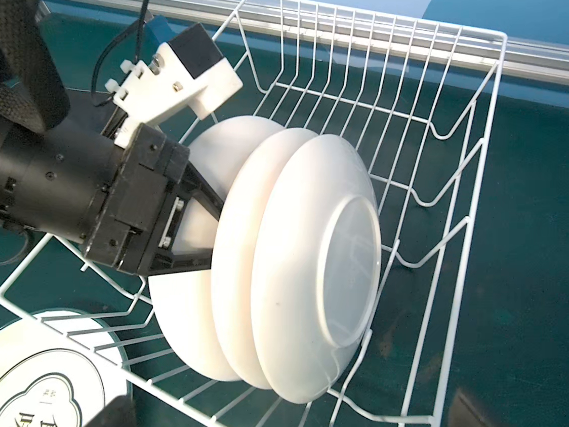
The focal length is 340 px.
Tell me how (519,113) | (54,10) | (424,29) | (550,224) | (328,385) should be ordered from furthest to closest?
(54,10) > (519,113) > (424,29) > (550,224) > (328,385)

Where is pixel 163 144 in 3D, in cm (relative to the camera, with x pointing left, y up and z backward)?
(6.0, 3.2, -17.0)

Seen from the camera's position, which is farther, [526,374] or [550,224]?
[550,224]

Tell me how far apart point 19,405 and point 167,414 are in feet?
0.479

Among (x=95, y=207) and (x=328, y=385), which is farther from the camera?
(x=328, y=385)

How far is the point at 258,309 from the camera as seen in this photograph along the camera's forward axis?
0.676ft

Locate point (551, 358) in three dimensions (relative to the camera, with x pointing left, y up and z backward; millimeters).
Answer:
(-253, -129, -321)

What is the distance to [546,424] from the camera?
11.64 inches

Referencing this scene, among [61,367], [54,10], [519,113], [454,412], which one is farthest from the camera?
[54,10]

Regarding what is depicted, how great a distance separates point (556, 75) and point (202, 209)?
457 mm

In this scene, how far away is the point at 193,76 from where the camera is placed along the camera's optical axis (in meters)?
0.207

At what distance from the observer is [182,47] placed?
0.205 m

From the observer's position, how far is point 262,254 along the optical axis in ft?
0.676

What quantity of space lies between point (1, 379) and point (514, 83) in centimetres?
70.2

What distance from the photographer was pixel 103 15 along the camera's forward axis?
675 millimetres

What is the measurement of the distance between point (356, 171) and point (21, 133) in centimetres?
22.0

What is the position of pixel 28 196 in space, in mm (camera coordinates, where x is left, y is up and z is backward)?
(119, 7, -159)

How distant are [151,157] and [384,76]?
0.451m

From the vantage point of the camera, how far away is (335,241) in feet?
0.790

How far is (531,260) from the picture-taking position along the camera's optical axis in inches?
14.53

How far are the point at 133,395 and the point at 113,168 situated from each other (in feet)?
0.830

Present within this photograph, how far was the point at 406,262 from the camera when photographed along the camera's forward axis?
1.227 ft

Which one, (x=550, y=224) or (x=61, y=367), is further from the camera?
(x=550, y=224)
